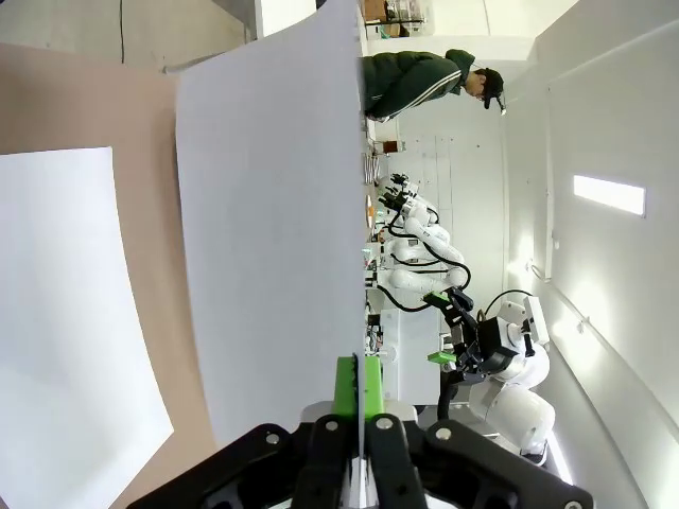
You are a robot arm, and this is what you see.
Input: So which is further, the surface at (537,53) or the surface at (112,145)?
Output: the surface at (537,53)
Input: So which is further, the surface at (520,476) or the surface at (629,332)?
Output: the surface at (629,332)
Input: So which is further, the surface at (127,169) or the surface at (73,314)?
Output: the surface at (127,169)
